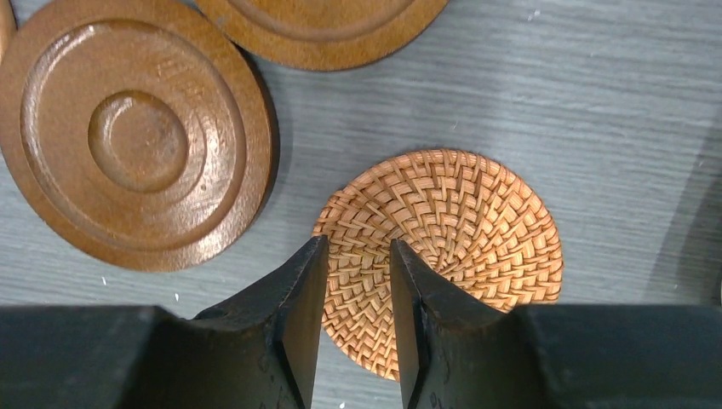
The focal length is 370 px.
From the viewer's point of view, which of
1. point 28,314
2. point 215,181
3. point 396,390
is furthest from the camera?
point 396,390

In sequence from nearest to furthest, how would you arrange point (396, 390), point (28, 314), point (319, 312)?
point (28, 314) < point (319, 312) < point (396, 390)

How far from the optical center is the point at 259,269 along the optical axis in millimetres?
165

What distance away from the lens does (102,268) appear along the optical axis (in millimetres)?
169

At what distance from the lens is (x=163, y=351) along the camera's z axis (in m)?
0.036

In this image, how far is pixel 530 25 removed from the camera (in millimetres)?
136

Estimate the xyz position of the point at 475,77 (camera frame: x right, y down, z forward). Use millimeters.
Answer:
(43, -49, 142)

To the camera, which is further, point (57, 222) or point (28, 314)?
point (57, 222)

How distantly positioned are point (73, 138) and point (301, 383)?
135 millimetres

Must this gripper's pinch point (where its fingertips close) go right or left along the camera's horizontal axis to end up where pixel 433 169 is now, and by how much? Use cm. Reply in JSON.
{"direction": "right", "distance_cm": 3.1}

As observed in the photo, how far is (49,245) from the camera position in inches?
6.57

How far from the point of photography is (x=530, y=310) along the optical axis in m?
0.034

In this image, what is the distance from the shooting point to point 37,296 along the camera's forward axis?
0.174 m

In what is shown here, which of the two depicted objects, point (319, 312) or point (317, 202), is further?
point (317, 202)

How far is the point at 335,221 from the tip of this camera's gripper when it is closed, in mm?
14

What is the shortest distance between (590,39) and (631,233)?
81 millimetres

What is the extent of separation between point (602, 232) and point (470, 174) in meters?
0.064

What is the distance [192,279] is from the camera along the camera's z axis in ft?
0.550

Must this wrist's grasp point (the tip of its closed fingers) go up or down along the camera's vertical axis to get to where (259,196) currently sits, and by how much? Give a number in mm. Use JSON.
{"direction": "up", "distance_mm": 21}

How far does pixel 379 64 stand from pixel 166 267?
0.122 meters

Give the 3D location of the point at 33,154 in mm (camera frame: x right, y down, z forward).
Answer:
(-133, -21, 147)

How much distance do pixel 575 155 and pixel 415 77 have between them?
0.072m

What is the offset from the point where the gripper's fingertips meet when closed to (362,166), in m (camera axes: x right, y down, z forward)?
(0.003, -0.033, 0.002)

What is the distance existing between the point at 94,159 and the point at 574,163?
0.195m

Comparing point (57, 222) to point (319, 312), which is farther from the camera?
point (57, 222)

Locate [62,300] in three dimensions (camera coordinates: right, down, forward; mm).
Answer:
(-143, 45, 174)

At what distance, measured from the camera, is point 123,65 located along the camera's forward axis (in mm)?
138
